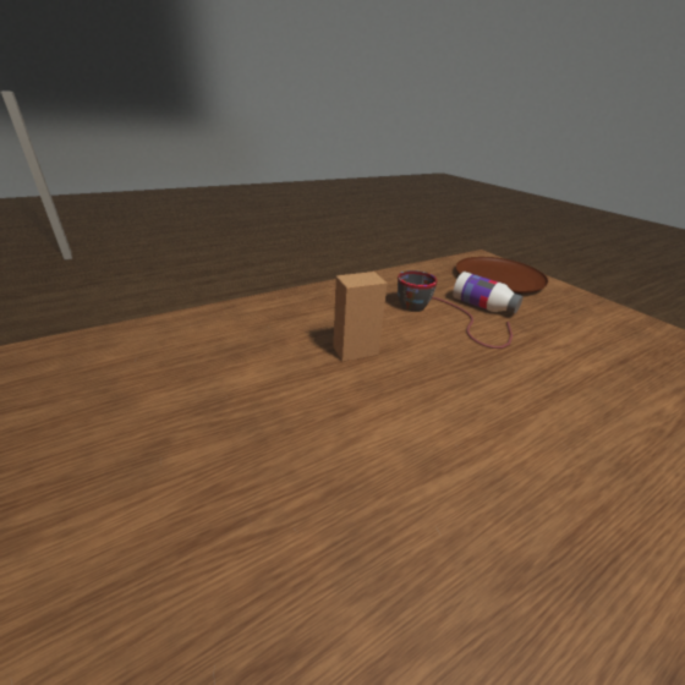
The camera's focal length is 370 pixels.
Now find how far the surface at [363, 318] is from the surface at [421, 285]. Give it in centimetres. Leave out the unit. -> 16
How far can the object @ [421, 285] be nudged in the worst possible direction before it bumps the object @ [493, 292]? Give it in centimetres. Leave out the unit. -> 5
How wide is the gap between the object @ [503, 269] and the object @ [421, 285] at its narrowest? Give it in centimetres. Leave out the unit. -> 12
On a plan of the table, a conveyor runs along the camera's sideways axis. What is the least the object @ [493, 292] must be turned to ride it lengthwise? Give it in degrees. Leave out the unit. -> 42
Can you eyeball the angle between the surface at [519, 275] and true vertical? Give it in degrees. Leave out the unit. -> 88
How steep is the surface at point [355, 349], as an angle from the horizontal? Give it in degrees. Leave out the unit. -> 90
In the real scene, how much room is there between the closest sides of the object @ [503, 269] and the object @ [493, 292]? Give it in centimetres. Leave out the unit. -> 3
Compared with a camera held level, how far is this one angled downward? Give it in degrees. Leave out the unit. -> 33
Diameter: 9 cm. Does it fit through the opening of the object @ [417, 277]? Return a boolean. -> False
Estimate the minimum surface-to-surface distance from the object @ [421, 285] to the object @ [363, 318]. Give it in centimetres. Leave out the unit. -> 11
